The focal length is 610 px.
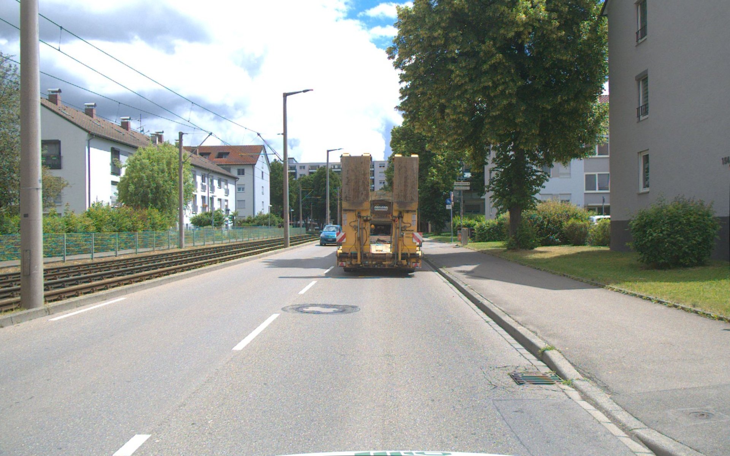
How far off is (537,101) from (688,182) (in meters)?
7.69

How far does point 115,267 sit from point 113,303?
507 inches

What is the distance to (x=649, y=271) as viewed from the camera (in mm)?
15266

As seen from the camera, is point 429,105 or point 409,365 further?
point 429,105

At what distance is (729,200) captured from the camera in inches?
632

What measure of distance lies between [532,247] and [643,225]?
1123cm

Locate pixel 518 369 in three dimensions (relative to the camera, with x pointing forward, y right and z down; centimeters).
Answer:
(671, 161, 152)

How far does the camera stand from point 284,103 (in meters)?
39.6

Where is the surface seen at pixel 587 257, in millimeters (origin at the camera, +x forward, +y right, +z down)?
(20285, 7168, 1053)

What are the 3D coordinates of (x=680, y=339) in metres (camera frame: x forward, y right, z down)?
(7.33, 3.70, 1.32)

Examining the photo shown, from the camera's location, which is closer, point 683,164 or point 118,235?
point 683,164

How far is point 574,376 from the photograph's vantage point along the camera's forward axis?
6.20 metres

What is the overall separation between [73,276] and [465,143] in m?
17.8

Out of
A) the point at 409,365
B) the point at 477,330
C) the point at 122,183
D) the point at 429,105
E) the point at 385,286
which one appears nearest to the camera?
the point at 409,365

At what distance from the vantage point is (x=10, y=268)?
2168cm

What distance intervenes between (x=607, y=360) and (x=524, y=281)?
28.2 ft

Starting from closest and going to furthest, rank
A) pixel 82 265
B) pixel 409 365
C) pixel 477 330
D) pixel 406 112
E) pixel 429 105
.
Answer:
pixel 409 365 → pixel 477 330 → pixel 82 265 → pixel 406 112 → pixel 429 105

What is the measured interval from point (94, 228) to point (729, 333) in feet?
102

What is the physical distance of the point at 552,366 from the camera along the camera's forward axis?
22.1 ft

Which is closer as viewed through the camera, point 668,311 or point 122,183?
point 668,311

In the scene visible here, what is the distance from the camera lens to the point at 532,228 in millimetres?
26905

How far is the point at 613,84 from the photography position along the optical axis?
80.4 ft

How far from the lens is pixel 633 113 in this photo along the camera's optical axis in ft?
73.6
